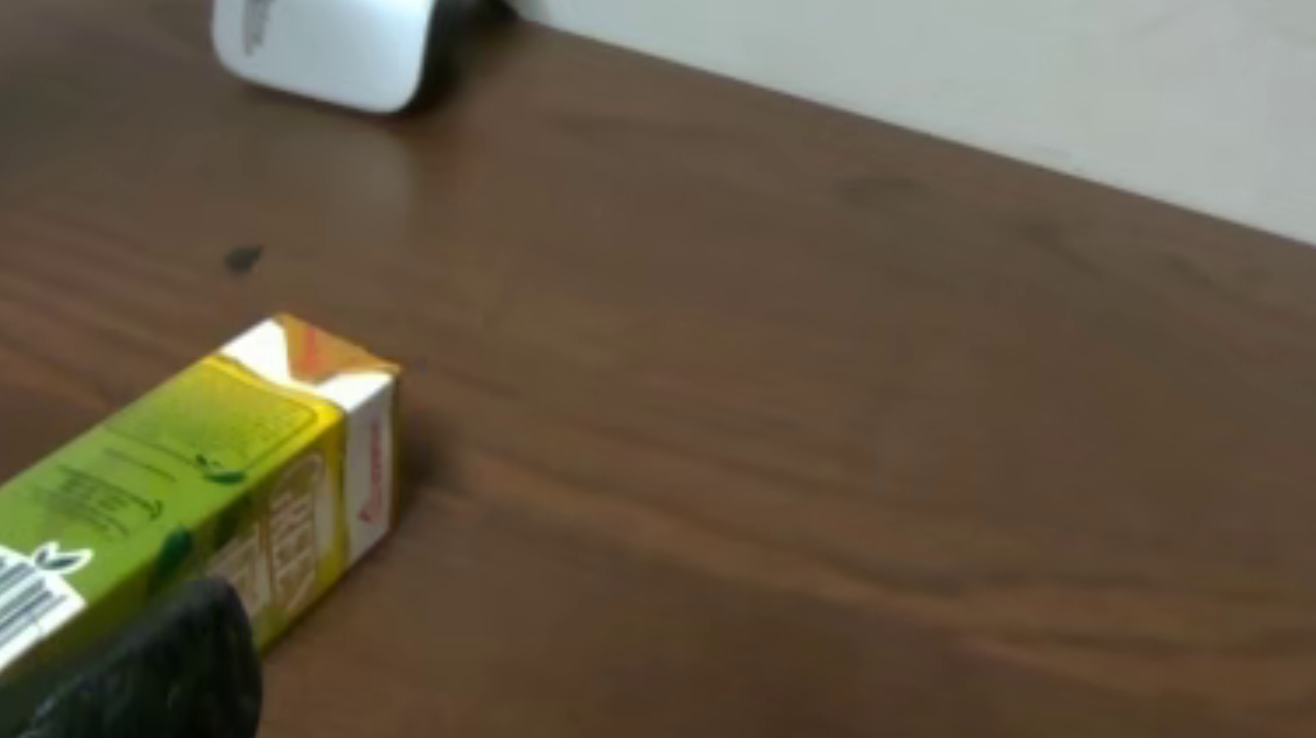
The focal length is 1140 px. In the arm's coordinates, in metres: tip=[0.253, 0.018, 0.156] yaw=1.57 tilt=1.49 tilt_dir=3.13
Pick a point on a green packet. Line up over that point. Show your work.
Green packet: pixel (232, 480)
Spot straight below the gripper: below the image
Error right in the image ≈ -0.098 m
Error up in the image ≈ 0.112 m
Image right, in the arm's axes = (cos(yaw), sin(yaw)) = (cos(1.57), sin(1.57)) = (0.001, 1.000)
Image up, in the arm's axes = (-sin(yaw), cos(yaw)) = (-1.000, 0.001)
Move = error right × image right + error up × image up = -0.098 × (0.001, 1.000) + 0.112 × (-1.000, 0.001) = (-0.112, -0.098) m
Goal = tip + move = (0.253, 0.018) + (-0.112, -0.098) = (0.141, -0.080) m
Length of the move = √((-0.112)² + (-0.098)²) = 0.149 m
Lined up already (within 0.02 m)? 0.149 ≥ 0.02, so no
